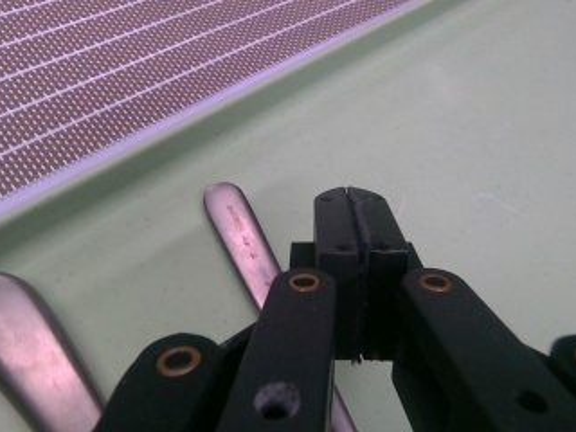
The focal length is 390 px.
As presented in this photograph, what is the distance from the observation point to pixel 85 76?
137 millimetres

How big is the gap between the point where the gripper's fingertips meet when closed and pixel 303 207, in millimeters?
23

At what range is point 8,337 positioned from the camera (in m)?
0.094

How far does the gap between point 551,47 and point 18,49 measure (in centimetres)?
23.9

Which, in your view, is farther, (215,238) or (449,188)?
(449,188)

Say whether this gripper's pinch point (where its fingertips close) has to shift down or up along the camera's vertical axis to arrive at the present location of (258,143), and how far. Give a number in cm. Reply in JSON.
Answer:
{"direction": "up", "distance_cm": 2.7}

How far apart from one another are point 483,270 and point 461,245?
0.037 ft

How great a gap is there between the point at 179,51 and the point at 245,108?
40mm

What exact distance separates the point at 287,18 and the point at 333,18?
0.87 inches

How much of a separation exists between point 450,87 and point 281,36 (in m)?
0.077

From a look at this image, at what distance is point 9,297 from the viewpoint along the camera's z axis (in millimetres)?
97

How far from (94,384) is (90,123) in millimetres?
81

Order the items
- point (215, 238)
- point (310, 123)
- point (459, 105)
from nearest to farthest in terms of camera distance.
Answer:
1. point (215, 238)
2. point (310, 123)
3. point (459, 105)

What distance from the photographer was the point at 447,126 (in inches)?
6.25

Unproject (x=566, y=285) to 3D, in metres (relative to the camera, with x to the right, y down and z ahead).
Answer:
(0.104, 0.026, 0.140)

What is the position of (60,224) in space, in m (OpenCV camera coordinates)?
(-0.063, 0.002, 0.110)

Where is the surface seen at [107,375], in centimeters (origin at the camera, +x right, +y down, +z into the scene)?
(-4.6, 4.0, 10.1)

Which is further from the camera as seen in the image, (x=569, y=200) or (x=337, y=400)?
(x=569, y=200)

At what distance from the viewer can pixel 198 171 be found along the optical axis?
0.421 ft

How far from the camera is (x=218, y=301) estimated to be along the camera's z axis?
11.3 centimetres

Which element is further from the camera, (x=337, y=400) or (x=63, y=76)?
(x=63, y=76)

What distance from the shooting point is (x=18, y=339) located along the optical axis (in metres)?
0.094

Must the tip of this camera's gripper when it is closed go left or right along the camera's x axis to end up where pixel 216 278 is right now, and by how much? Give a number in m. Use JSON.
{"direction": "left", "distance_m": 0.036}

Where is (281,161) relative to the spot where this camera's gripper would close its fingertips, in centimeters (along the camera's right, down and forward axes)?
(-1.7, -2.1, 2.5)

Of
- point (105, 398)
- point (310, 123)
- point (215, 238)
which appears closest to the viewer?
point (105, 398)

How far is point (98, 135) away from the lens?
0.424ft

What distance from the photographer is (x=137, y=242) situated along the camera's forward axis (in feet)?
0.379
